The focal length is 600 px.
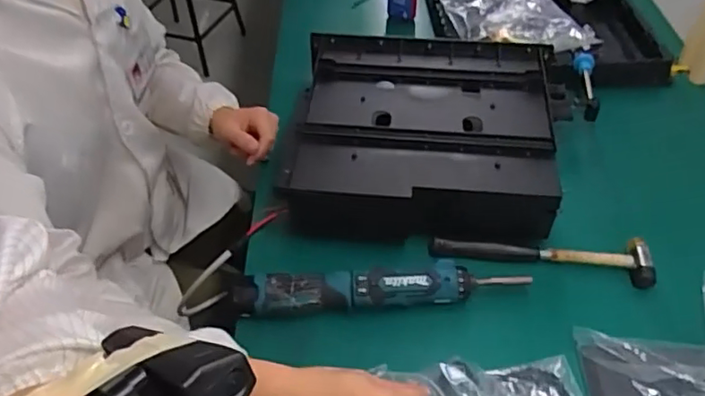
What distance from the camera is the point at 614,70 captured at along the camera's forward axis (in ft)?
3.101

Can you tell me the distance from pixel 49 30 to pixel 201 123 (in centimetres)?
25.5

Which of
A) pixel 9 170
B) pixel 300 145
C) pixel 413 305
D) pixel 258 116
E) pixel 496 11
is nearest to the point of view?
pixel 9 170

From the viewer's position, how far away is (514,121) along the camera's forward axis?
75.7 cm

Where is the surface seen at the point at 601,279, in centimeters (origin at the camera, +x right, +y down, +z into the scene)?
(29.2, 9.5, 71.0)

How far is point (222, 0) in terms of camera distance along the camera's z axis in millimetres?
2649

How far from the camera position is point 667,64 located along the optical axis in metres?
0.940

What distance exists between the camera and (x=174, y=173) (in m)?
1.022

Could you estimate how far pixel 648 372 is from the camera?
57.0cm

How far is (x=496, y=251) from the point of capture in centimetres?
71.4

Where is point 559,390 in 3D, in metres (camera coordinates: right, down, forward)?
(0.207, 0.193, 0.606)

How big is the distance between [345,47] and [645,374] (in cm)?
56.1

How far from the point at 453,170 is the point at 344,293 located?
19.1cm

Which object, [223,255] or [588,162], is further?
[588,162]

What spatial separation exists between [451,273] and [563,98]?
0.339 metres

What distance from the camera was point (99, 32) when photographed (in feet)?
2.430

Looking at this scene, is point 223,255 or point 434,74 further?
point 434,74

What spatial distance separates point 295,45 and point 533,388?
93.6 cm

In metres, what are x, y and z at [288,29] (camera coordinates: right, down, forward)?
(-0.142, -0.371, 1.324)

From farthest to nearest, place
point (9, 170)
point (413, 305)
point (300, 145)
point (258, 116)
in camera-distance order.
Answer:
point (258, 116)
point (300, 145)
point (413, 305)
point (9, 170)

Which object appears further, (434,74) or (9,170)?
(434,74)

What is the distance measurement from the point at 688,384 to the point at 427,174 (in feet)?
1.078

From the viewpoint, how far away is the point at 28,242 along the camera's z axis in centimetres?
34.5
